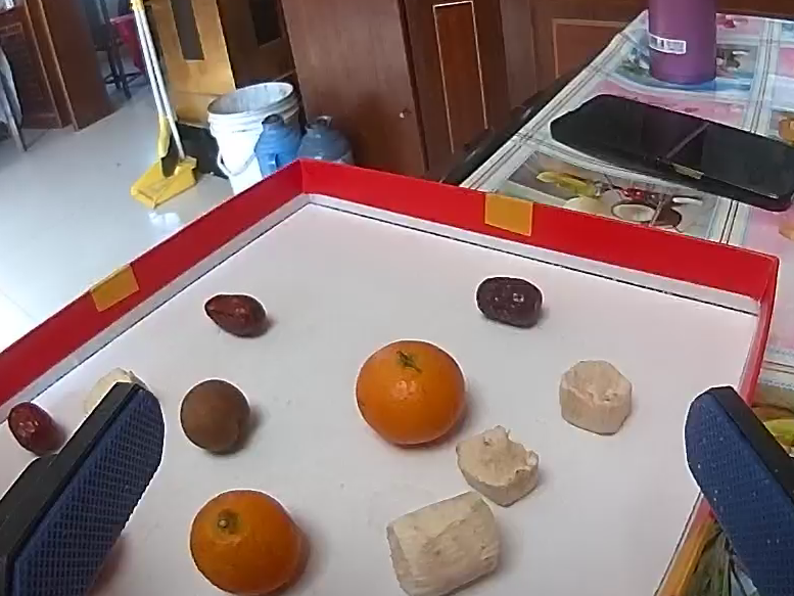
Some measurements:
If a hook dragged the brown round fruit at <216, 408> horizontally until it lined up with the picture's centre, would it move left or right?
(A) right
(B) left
A
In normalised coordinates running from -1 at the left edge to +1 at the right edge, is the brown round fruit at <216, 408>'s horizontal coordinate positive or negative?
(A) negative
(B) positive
A
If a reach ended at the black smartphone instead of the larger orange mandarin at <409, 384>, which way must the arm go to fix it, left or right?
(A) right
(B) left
B
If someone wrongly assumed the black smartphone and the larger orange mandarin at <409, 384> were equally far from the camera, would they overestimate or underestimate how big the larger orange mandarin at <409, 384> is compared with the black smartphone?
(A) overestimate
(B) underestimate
A
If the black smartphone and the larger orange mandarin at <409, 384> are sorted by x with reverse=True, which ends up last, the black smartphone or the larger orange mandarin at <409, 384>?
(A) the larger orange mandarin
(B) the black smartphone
A
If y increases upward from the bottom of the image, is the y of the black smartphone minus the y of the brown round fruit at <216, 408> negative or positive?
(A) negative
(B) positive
B
